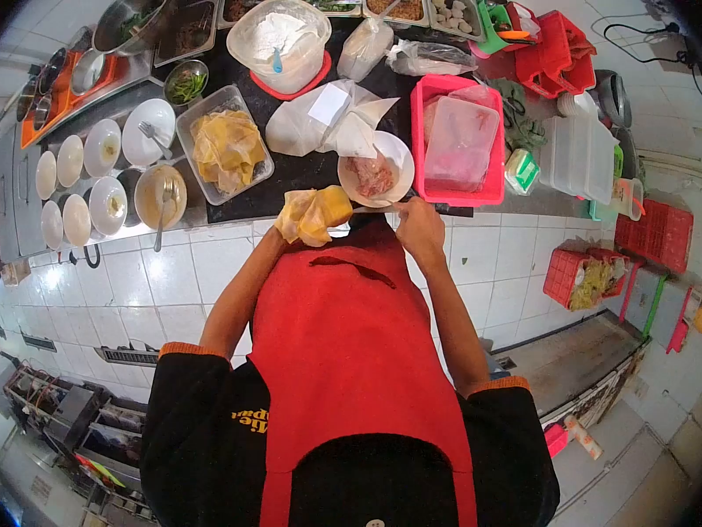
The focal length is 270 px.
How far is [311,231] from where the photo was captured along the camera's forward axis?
56.0 centimetres

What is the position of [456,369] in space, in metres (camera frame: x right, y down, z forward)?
(0.192, 0.192, 0.438)

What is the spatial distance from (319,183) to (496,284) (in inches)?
68.71

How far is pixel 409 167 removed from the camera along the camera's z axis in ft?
1.916

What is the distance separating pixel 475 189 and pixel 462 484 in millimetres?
657

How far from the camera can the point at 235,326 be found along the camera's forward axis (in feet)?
1.429

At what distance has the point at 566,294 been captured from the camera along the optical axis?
1.672 metres

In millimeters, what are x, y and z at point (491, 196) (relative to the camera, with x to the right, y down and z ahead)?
(346, -166, 588)

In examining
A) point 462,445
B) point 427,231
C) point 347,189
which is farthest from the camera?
point 347,189

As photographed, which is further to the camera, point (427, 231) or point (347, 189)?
point (347, 189)

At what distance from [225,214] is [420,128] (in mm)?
486

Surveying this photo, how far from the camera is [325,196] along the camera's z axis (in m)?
0.576

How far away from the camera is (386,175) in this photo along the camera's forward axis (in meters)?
0.583

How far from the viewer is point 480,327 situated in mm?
1902

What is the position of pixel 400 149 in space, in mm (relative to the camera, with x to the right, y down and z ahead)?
(114, -261, 572)

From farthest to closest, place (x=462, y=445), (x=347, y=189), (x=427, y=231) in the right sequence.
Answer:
1. (x=347, y=189)
2. (x=427, y=231)
3. (x=462, y=445)

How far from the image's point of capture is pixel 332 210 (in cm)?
58.1

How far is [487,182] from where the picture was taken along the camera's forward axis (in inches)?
23.96

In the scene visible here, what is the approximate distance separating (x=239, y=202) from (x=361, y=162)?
0.979 ft

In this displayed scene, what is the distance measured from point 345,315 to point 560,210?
0.856 meters

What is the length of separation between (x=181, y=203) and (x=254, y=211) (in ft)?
0.626

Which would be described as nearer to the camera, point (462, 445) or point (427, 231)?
point (462, 445)
